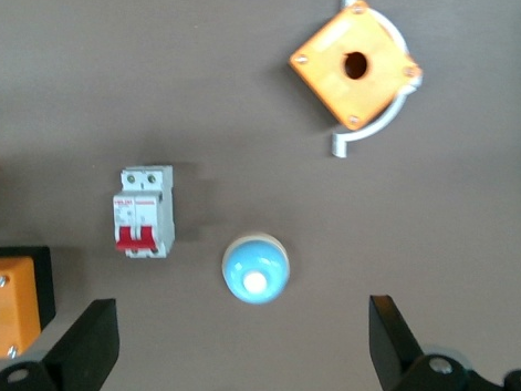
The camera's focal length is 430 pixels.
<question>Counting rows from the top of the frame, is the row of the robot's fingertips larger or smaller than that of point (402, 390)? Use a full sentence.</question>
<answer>The row number is smaller for the robot's fingertips.</answer>
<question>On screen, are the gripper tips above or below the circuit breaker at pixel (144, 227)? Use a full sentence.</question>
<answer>In the frame, the gripper tips are below the circuit breaker at pixel (144, 227).</answer>
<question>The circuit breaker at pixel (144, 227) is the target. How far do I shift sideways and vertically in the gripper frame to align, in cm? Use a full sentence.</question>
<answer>It's 9.1 centimetres left and 2.5 centimetres down in the gripper's frame.</answer>
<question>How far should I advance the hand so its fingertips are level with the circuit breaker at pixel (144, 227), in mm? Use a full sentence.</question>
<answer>To be level with the circuit breaker at pixel (144, 227), the gripper must still advance 183 millimetres.</answer>
